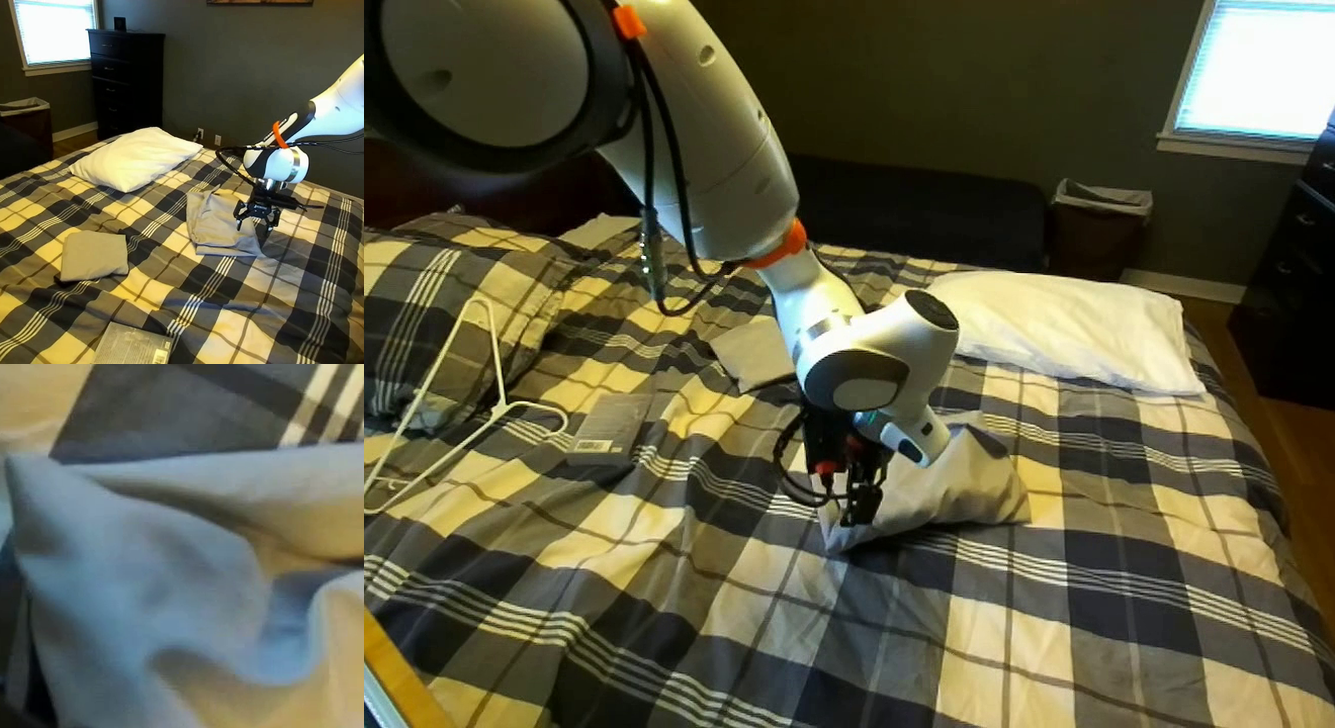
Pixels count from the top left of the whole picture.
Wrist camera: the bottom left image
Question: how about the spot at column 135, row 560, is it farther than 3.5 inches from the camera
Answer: Yep

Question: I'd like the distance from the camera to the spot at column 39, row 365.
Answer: 23.5 centimetres

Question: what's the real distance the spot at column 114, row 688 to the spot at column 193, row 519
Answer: 5.0 centimetres

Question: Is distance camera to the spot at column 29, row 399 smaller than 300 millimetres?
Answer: Yep

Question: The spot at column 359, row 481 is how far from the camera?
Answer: 25.0 centimetres

